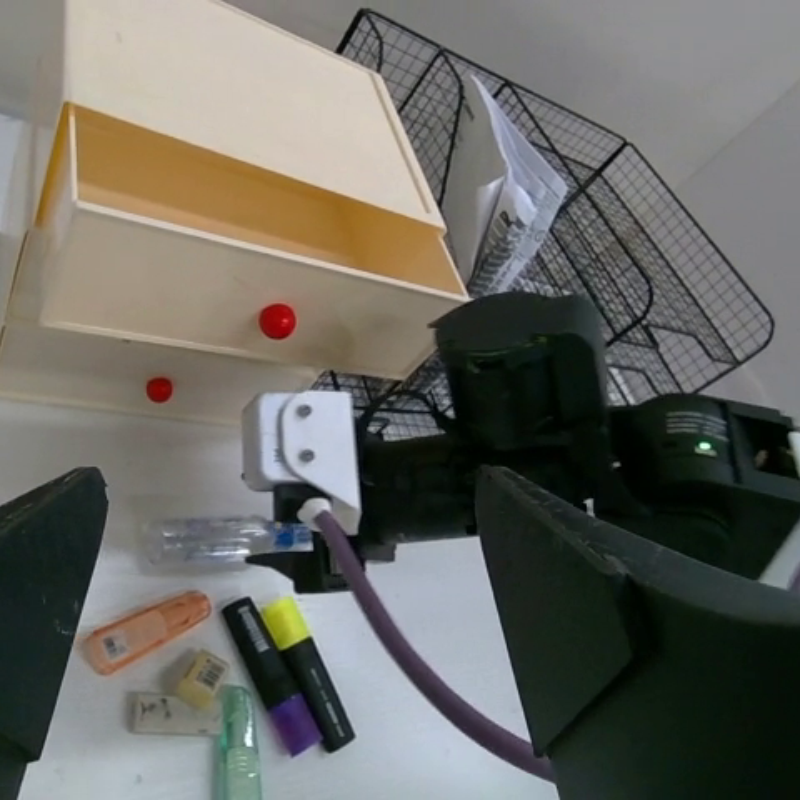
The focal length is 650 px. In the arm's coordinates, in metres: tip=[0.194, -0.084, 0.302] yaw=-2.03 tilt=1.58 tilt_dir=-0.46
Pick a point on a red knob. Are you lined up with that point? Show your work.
Red knob: at (279, 317)
Going straight down, the gripper lands at: (38, 748)
Error right in the picture ~ 0.039 m
Error up in the picture ~ 0.164 m
Picture right, in the arm's axes = (cos(yaw), sin(yaw)) = (cos(-2.03), sin(-2.03)) = (-0.443, -0.896)
Picture up, in the arm's axes = (-sin(yaw), cos(yaw)) = (0.896, -0.443)
Move = error right * picture right + error up * picture up = 0.039 * (-0.443, -0.896) + 0.164 * (0.896, -0.443) = (0.130, -0.108) m
Goal = tip + move = (0.194, -0.084) + (0.130, -0.108) = (0.324, -0.192) m
Length of the move = sqrt(0.130**2 + (-0.108)**2) = 0.169 m
Lined up (within 0.02 m)? 0.169 >= 0.02, so no
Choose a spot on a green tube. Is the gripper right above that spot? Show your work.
Green tube: at (237, 745)
Going straight down, the gripper lands at: (38, 748)
Error right in the picture ~ 0.113 m
Error up in the picture ~ 0.010 m
Picture right, in the arm's axes = (cos(yaw), sin(yaw)) = (cos(-2.03), sin(-2.03)) = (-0.443, -0.896)
Picture up, in the arm's axes = (-sin(yaw), cos(yaw)) = (0.896, -0.443)
Move = error right * picture right + error up * picture up = 0.113 * (-0.443, -0.896) + 0.010 * (0.896, -0.443) = (-0.041, -0.106) m
Goal = tip + move = (0.194, -0.084) + (-0.041, -0.106) = (0.153, -0.190) m
Length of the move = sqrt((-0.041)**2 + (-0.106)**2) = 0.114 m
Lined up (within 0.02 m)? 0.114 >= 0.02, so no
